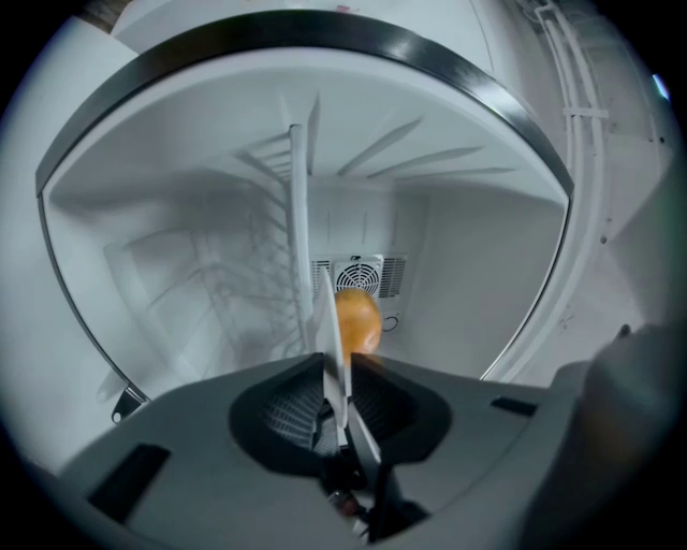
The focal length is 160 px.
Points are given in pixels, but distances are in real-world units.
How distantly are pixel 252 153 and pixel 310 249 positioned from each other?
0.589 ft

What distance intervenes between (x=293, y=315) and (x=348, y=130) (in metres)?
0.303

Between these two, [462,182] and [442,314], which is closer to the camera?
[462,182]

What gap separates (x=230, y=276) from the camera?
0.802 feet

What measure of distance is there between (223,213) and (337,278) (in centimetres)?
21.1

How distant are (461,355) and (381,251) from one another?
22.2 cm

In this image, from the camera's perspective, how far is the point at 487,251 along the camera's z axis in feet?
0.559

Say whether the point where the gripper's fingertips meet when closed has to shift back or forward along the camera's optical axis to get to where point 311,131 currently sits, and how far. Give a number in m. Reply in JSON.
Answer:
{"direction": "back", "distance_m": 0.045}

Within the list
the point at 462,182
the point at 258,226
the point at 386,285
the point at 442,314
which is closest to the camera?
the point at 462,182

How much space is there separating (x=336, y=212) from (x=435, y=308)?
24.5 centimetres

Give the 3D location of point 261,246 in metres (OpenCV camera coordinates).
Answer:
(-0.127, -0.046, 0.238)

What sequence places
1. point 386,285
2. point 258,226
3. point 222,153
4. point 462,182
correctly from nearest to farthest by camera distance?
1. point 222,153
2. point 462,182
3. point 258,226
4. point 386,285

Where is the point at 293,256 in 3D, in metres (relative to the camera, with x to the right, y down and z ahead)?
(-0.078, -0.031, 0.255)

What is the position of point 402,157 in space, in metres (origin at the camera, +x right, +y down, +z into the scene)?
(0.043, -0.085, 0.098)

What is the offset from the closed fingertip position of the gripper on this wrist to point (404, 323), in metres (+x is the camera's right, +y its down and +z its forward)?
(0.142, 0.064, 0.259)

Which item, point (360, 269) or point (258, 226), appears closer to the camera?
point (258, 226)

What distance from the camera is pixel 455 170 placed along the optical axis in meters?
0.101

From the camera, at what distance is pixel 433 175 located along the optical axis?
0.134 meters

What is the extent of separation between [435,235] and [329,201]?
0.193 meters

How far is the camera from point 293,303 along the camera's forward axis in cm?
29.5

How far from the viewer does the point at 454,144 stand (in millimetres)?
60

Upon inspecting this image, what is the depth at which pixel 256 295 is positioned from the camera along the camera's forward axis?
0.895ft

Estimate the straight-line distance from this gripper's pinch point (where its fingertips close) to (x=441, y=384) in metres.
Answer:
0.065

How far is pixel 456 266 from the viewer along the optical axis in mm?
225

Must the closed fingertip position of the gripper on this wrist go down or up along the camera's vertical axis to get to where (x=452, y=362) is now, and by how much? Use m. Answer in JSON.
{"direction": "down", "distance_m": 0.097}

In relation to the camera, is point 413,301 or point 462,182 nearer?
point 462,182

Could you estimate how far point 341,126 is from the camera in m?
0.060
